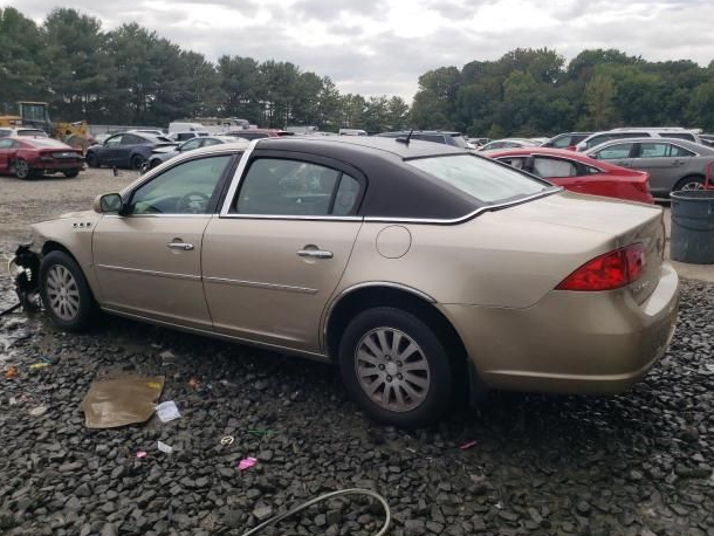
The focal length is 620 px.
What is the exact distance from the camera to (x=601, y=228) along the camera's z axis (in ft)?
10.1

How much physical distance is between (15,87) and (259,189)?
2433 inches

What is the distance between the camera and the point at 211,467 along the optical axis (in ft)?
10.4

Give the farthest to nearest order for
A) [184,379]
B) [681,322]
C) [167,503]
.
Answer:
[681,322] > [184,379] > [167,503]

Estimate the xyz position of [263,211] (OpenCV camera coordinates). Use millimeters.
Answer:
(-583, -356, 3914)

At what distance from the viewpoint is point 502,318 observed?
9.93ft

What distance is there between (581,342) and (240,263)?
2035 mm

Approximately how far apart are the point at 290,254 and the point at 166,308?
1.25 metres

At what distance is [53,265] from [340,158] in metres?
2.84

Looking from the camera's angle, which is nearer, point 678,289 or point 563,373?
point 563,373

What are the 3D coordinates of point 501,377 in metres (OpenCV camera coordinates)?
(0.72, 0.55, 3.11)

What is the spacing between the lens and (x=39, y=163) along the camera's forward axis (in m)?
18.8

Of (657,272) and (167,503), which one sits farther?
(657,272)

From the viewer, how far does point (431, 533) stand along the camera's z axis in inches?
104

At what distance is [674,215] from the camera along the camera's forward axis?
7.94 metres

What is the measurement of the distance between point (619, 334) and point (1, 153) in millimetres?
20720

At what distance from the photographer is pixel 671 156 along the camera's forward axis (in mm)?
13302

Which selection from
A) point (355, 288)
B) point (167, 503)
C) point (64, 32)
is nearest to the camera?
point (167, 503)

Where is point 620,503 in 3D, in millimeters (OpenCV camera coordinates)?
(1196, 1068, 2813)

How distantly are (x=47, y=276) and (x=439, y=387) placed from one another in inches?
142

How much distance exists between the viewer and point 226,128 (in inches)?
1569

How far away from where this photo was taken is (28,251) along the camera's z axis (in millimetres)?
5491

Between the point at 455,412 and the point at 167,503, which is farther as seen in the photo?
the point at 455,412
